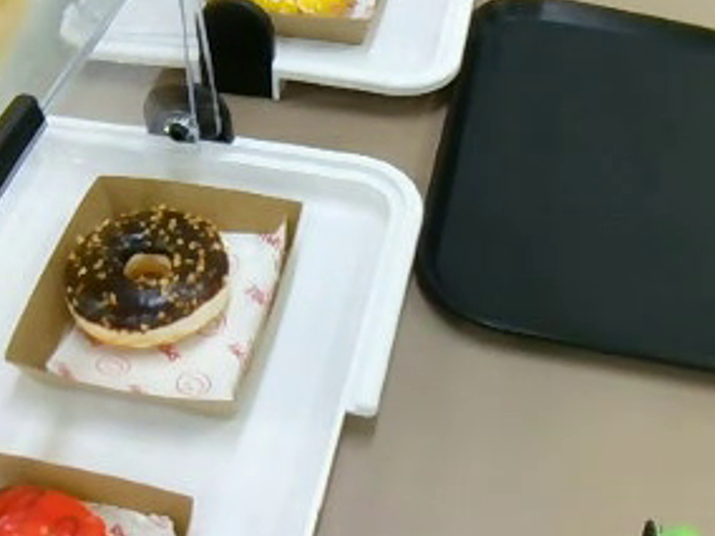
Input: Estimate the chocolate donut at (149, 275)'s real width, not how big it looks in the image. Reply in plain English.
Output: Looks like 3.7 inches.
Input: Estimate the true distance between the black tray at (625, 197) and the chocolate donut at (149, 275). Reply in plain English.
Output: I'd say 12.3 inches.
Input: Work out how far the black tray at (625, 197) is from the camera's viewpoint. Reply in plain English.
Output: The black tray at (625, 197) sits about 22.8 inches away.
